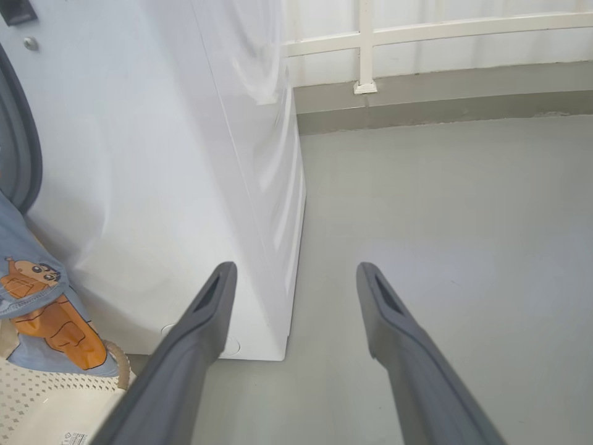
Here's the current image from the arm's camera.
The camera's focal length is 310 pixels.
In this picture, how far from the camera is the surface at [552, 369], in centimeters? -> Approximately 37.3 cm.
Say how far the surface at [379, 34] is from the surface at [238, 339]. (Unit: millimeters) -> Approximately 864 mm.
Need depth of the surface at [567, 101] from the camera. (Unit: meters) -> Approximately 0.819 m.
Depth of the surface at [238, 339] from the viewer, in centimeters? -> Approximately 38.7 cm.
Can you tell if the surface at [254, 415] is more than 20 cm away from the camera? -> Yes.
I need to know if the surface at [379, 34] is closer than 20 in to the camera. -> No.
